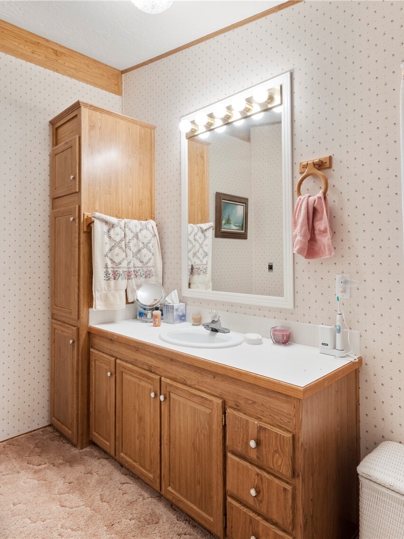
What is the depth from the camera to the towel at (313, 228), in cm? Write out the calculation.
Edge pixels: (306, 194), (314, 259)
Real span across the view ~ 32.2 cm
Apparent span = sqrt((314 - 306)**2 + (259 - 194)**2) = 65 px
Focal length ~ 340 px
Depth = focal length * real span / apparent span = 340 * 32.2 / 65 = 168.4 cm
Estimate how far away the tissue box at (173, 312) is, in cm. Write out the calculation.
Edge pixels: (161, 313), (185, 313)
Real span across the view ~ 16.9 cm
Apparent span = 185 - 161 = 24 px
Depth = focal length * real span / apparent span = 340 * 16.9 / 24 = 239.4 cm
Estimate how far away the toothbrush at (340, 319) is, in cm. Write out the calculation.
Edge pixels: (339, 297), (339, 350)
Real span across the view ~ 24.7 cm
Apparent span = 350 - 297 = 53 px
Depth = focal length * real span / apparent span = 340 * 24.7 / 53 = 158.5 cm
